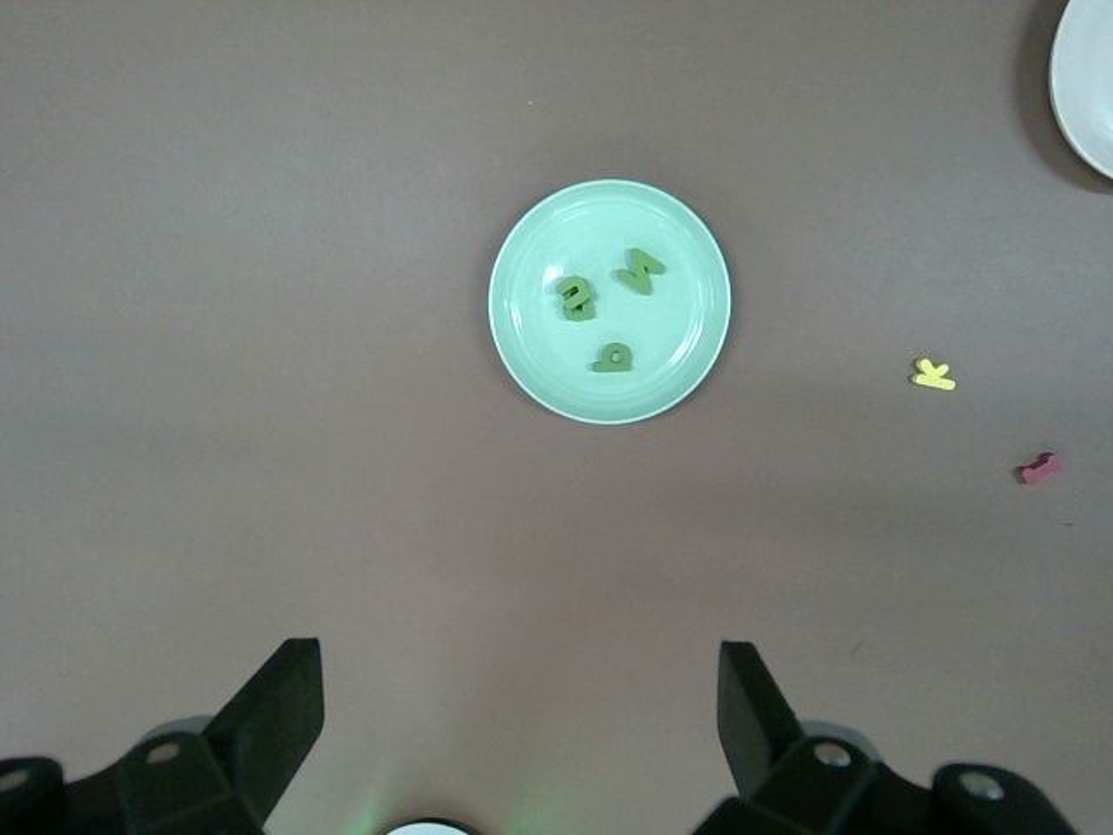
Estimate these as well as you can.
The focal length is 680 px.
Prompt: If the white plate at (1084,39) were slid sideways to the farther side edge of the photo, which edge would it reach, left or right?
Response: left

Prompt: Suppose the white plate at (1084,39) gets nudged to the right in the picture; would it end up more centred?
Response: no

